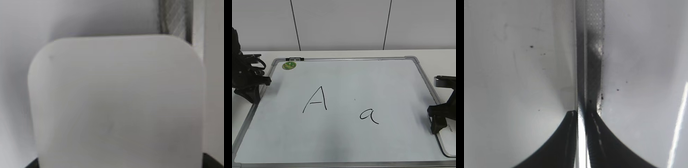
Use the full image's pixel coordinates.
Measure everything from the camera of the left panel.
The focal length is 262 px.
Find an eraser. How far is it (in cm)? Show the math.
Pixel: (118, 105)
Edges: (36, 145), (201, 145)
Span in pixels = 201 - 36 = 165 px
Physical span ~ 5.9 cm
Depth = focal length * physical span / span in pixels = 262 * 5.9 / 165 = 9.4 cm
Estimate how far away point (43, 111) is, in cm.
9.0
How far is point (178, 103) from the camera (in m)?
0.09
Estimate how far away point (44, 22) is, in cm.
12.2
